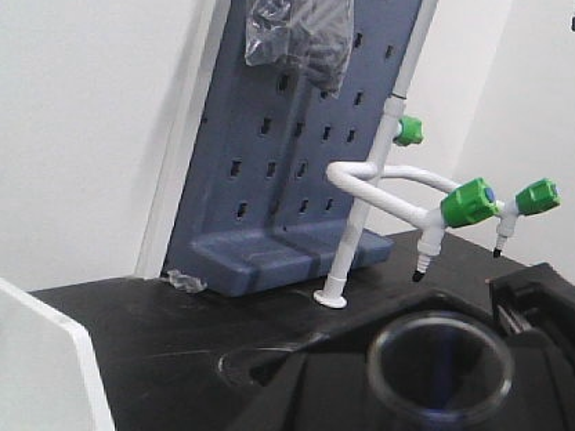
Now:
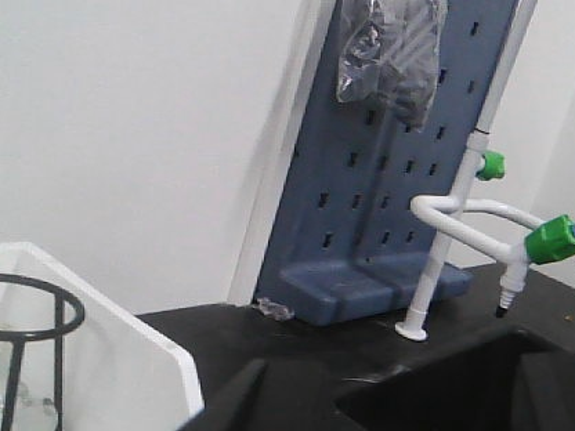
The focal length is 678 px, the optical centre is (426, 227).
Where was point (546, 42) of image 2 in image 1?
[464, 7]
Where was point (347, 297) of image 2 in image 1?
[263, 267]
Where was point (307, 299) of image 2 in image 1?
[220, 269]
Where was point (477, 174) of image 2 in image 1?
[394, 140]
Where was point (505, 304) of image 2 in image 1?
[422, 268]
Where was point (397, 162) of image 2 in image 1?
[313, 128]
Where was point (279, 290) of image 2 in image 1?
[190, 262]
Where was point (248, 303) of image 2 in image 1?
[157, 275]
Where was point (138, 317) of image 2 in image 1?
[32, 293]
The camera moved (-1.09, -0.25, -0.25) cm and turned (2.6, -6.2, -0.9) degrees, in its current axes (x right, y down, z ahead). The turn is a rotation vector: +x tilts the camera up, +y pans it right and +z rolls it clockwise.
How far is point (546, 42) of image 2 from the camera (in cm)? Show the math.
In image 1: (464, 7)
Lens distortion: small
Corrected for the turn = (464, 7) rotated by (-2.6, 6.2, 0.9) degrees = (541, 39)
Parallax in x = 541 - 546 = -5 px, too small to triangulate
Depth by eye: about 126.9 cm
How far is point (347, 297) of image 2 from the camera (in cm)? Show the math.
In image 1: (263, 267)
Lens distortion: small
Corrected for the turn = (263, 267) rotated by (-2.6, 6.2, 0.9) degrees = (338, 295)
Parallax in x = 338 - 347 = -9 px, too small to triangulate
Depth by eye: about 81.1 cm
